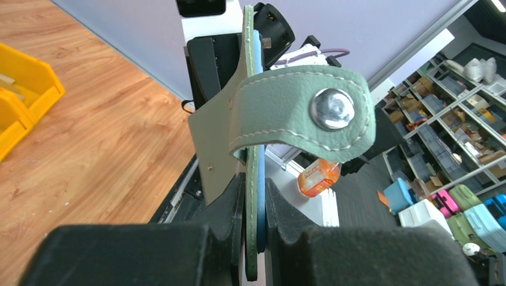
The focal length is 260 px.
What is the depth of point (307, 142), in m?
0.07
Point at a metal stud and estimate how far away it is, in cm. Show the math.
Location: (331, 106)
Endpoints: (309, 109), (354, 109)
Size in pixels = 354 - 309 = 45 px
Actual size ≈ 1.2 cm
Distance = focal length · actual size / size in pixels = 260 · 1.2 / 45 = 6.9 cm
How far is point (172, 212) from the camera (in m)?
0.57
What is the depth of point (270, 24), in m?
0.29
